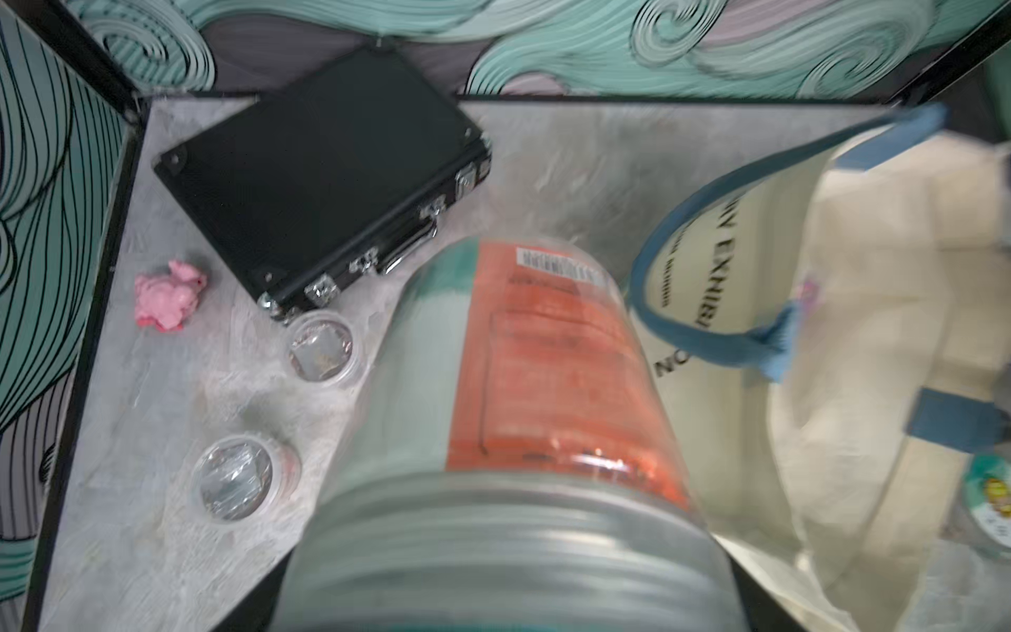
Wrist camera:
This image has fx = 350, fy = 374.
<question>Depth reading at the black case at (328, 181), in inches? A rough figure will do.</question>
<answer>Around 14 in.</answer>
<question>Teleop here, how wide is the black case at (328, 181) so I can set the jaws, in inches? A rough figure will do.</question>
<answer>Around 11 in.</answer>
